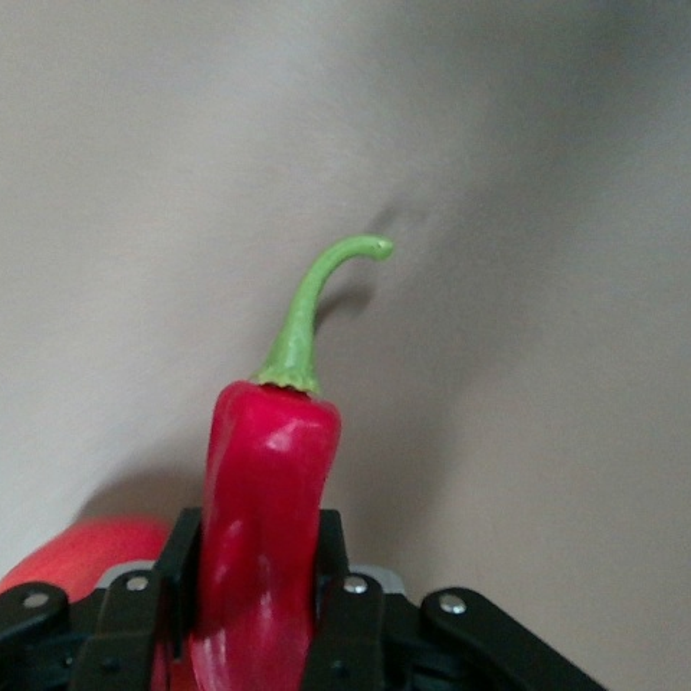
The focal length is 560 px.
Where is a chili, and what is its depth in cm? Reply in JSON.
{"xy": [262, 534], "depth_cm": 13.2}
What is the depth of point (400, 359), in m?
0.197
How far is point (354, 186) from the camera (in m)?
0.191
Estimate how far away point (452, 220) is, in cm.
19.1
